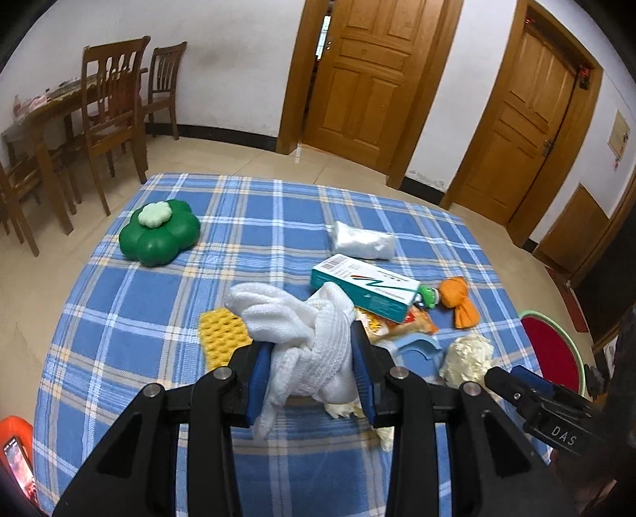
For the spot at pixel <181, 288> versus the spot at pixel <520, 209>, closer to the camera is the spot at pixel <181, 288>.
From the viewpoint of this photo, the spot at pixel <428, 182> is 165.1 centimetres away.
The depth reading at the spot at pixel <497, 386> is 13.3 centimetres.
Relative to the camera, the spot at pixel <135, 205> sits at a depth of 26.7 centimetres.
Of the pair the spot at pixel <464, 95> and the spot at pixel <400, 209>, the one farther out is the spot at pixel <464, 95>.
